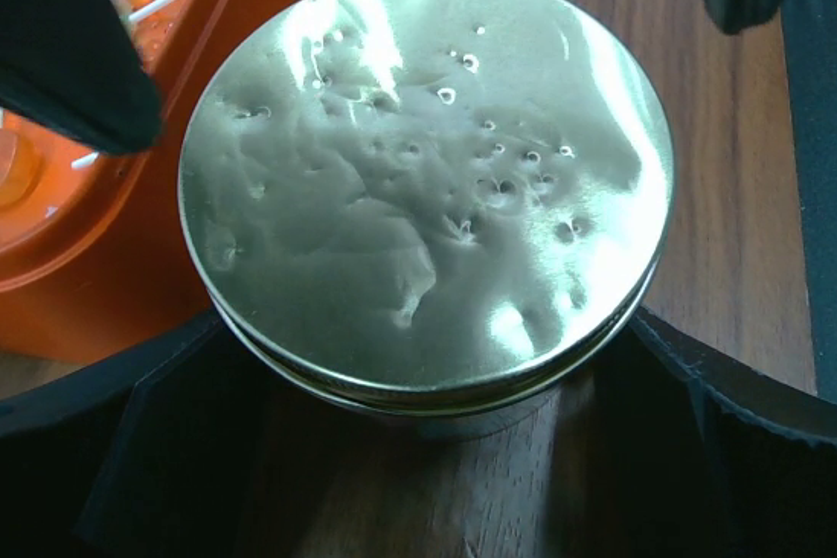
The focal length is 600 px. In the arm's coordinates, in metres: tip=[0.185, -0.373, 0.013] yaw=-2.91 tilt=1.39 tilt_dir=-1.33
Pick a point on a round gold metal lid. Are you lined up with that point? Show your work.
Round gold metal lid: at (427, 160)
Going straight down, the gripper lands at: (437, 298)
Offset right in the image: about 0.005 m
Offset up in the image: about -0.001 m
Image right, in the arm's axes = (cos(yaw), sin(yaw)) = (cos(-2.91), sin(-2.91)) = (-0.973, -0.230)
Image up, in the arm's axes = (-sin(yaw), cos(yaw)) = (0.230, -0.973)
Move = offset right * image right + offset up * image up = 0.005 * (-0.973, -0.230) + (-0.001) * (0.230, -0.973) = (-0.005, 0.000) m
Target = tip + move = (0.185, -0.373) + (-0.005, 0.000) = (0.180, -0.373) m
Length of the move = sqrt((-0.005)^2 + 0.000^2) = 0.005 m
Lined up (within 0.02 m)? 0.005 < 0.02, so yes
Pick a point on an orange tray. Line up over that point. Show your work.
Orange tray: at (99, 275)
Going straight down, the gripper lands at: (437, 298)
Offset right in the image: about -0.060 m
Offset up in the image: about -0.011 m (as if seen from straight overhead; perspective puts the point's pixel above the landing spot)
Image right, in the arm's axes = (cos(yaw), sin(yaw)) = (cos(-2.91), sin(-2.91)) = (-0.973, -0.230)
Image up, in the arm's axes = (-sin(yaw), cos(yaw)) = (0.230, -0.973)
Move = offset right * image right + offset up * image up = -0.060 * (-0.973, -0.230) + (-0.011) * (0.230, -0.973) = (0.056, 0.025) m
Target = tip + move = (0.185, -0.373) + (0.056, 0.025) = (0.241, -0.348) m
Length of the move = sqrt(0.056^2 + 0.025^2) = 0.061 m
Lined up before moving (within 0.02 m)? 0.061 >= 0.02, so no
